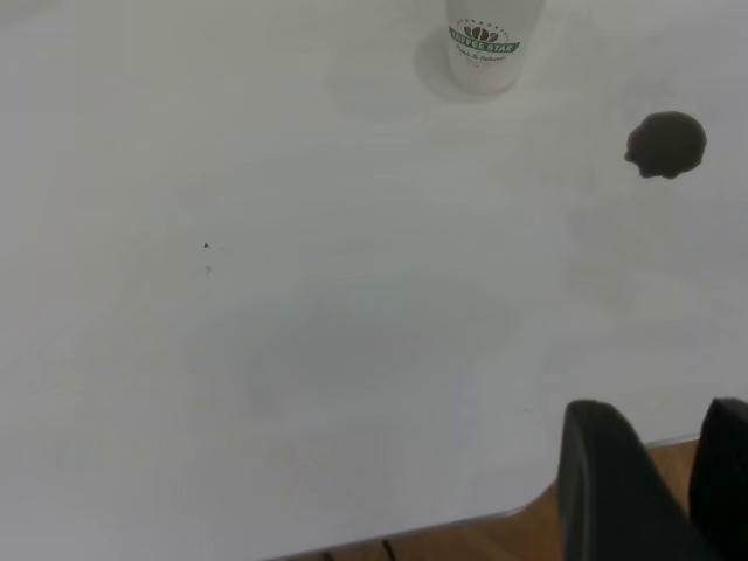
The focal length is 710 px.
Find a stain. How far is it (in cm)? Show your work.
Position in the image: (666, 145)
Endpoints: (626, 143), (705, 147)
Apparent size = √((705 - 626)² + (147 - 143)²) = 79 px
Real size ≈ 6.1 cm
Distance = focal length · real size / apparent size = 710 · 6.1 / 79 = 54.8 cm
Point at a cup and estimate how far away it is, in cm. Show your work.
Position in the image: (482, 46)
Endpoints: (448, 47), (527, 47)
Apparent size = 527 - 448 = 79 px
Real size ≈ 6.3 cm
Distance = focal length · real size / apparent size = 710 · 6.3 / 79 = 56.6 cm
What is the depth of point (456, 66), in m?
0.589
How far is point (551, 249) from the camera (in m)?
0.533
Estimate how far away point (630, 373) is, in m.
0.488
